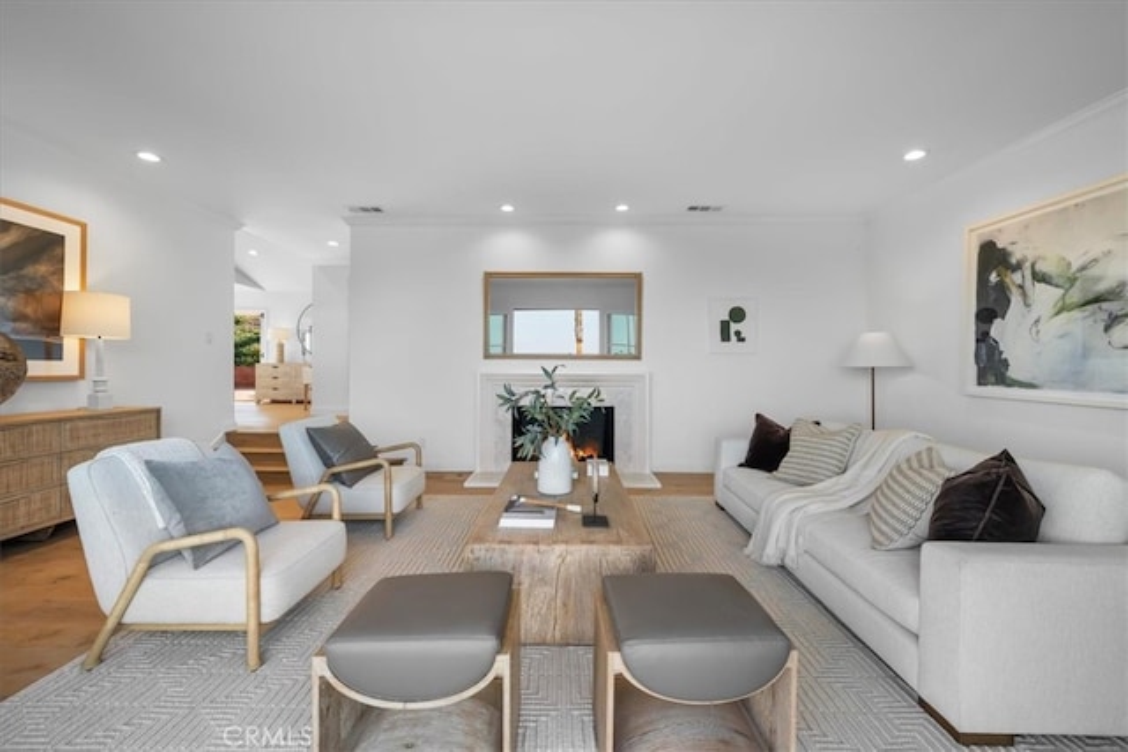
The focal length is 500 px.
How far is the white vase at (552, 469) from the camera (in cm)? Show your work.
Opposite edges: (555, 436), (553, 496)
Physical size ≈ 33.9 cm
Size in pixels = sqrt((555 - 553)^2 + (496 - 436)^2) = 60 px
Distance = focal length * physical size / size in pixels = 500 * 33.9 / 60 = 282.5 cm
